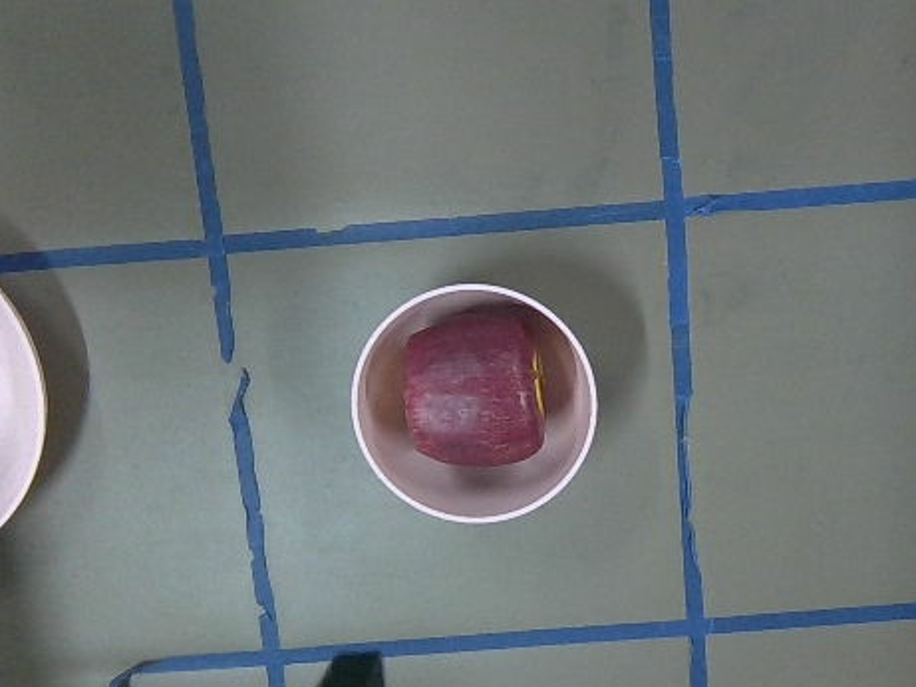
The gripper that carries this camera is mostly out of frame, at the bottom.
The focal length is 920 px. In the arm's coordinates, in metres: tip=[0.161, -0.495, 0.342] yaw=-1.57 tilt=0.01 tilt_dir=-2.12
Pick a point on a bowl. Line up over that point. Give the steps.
Bowl: pixel (458, 493)
Going straight down, the gripper lands at: (616, 375)
Error right in the picture ≈ -0.083 m
Error up in the picture ≈ -0.054 m
Picture right, in the arm's axes = (cos(yaw), sin(yaw)) = (cos(-1.57), sin(-1.57)) = (0.001, -1.000)
Picture up, in the arm's axes = (-sin(yaw), cos(yaw)) = (1.000, 0.001)
Move = error right · picture right + error up · picture up = -0.083 · (0.001, -1.000) + (-0.054) · (1.000, 0.001) = (-0.054, 0.083) m
Goal = tip + move = (0.161, -0.495) + (-0.054, 0.083) = (0.107, -0.412) m
Length of the move = √((-0.054)² + 0.083²) = 0.099 m
Already lined up (within 0.02 m)? 0.099 ≥ 0.02, so no
